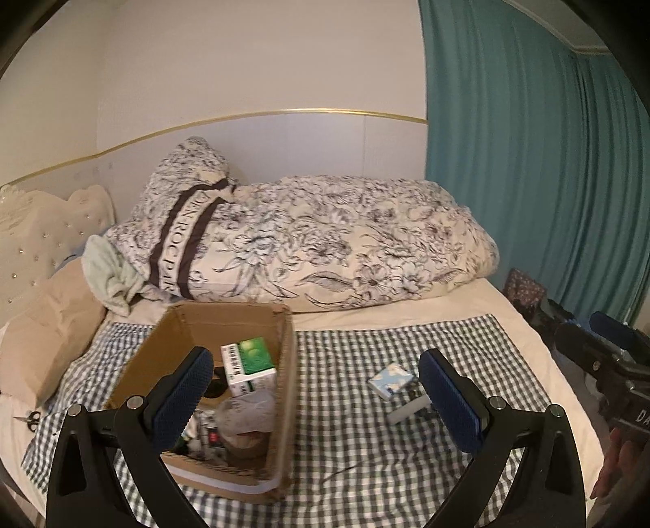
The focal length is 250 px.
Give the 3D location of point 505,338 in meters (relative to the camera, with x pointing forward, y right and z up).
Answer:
(0.462, 0.454, -0.142)

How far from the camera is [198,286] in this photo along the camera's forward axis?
553 millimetres

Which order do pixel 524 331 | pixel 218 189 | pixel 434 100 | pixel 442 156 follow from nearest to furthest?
1. pixel 524 331
2. pixel 218 189
3. pixel 434 100
4. pixel 442 156

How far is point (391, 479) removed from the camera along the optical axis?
260mm

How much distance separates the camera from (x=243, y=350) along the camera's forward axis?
1.309ft

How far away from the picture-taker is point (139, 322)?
577 millimetres

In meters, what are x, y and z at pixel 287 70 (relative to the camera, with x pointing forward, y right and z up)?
(0.919, -0.141, 1.033)

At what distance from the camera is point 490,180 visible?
116.5 centimetres

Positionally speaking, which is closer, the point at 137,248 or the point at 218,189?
the point at 137,248

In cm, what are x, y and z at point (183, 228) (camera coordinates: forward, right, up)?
(55.8, -33.2, 12.7)

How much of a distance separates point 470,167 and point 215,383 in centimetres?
155.1

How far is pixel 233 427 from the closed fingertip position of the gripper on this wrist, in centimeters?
26.3

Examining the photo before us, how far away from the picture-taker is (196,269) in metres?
0.552

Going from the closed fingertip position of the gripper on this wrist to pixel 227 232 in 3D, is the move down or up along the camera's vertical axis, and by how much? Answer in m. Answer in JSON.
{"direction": "up", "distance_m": 0.148}

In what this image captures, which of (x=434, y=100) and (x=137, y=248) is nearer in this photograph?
(x=137, y=248)

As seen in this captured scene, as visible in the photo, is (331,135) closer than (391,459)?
No

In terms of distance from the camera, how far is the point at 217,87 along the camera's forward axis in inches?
37.49

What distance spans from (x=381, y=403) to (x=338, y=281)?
0.984 feet

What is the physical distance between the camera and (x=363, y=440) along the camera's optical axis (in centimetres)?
32.8

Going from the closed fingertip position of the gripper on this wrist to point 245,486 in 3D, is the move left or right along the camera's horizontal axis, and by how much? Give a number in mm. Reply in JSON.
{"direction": "left", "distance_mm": 69}

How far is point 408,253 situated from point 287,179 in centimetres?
50.2

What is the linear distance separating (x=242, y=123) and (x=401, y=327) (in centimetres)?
118.1

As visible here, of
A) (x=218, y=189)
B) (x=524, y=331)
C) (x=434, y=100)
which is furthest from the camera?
(x=434, y=100)

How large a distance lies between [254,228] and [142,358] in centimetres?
41.4

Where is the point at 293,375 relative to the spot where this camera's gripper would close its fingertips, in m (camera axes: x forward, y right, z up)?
(0.221, -0.032, -0.107)

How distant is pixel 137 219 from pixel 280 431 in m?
1.054

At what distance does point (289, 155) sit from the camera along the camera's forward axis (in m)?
1.143
